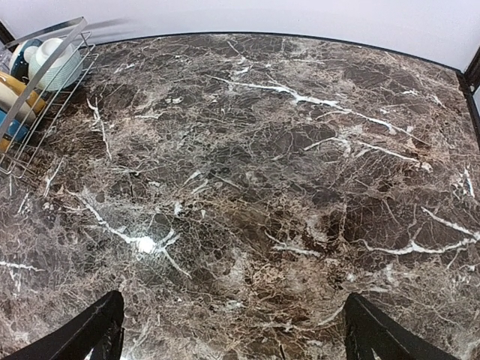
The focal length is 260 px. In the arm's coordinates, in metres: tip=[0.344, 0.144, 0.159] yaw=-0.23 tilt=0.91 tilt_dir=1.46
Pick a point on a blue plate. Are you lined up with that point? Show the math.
Blue plate: at (16, 124)
Going straight down, the gripper lands at: (257, 302)
Offset right in the image ~ -0.369 m
Offset up in the image ~ 0.222 m
Image right, in the arm's axes = (cos(yaw), sin(yaw)) = (cos(-0.23), sin(-0.23)) = (0.974, -0.228)
Image up, in the arm's axes = (-sin(yaw), cos(yaw)) = (0.228, 0.974)
Move = offset right * image right + offset up * image up = -0.369 * (0.974, -0.228) + 0.222 * (0.228, 0.974) = (-0.309, 0.300) m
Goal = tip + move = (0.344, 0.144) + (-0.309, 0.300) = (0.035, 0.444) m
Distance to move = sqrt((-0.309)**2 + 0.300**2) = 0.431 m
Lined up (within 0.02 m)? 0.431 >= 0.02, so no
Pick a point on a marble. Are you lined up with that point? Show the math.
Marble: at (241, 181)
Going straight down, the gripper lands at: (257, 302)
Offset right in the image ~ -0.015 m
Offset up in the image ~ 0.128 m
Image right, in the arm's axes = (cos(yaw), sin(yaw)) = (cos(-0.23), sin(-0.23)) = (0.974, -0.228)
Image up, in the arm's axes = (-sin(yaw), cos(yaw)) = (0.228, 0.974)
Move = offset right * image right + offset up * image up = -0.015 * (0.974, -0.228) + 0.128 * (0.228, 0.974) = (0.015, 0.128) m
Goal = tip + move = (0.344, 0.144) + (0.015, 0.128) = (0.359, 0.272) m
Distance to move = sqrt(0.015**2 + 0.128**2) = 0.129 m
Lined up (within 0.02 m)? 0.129 >= 0.02, so no
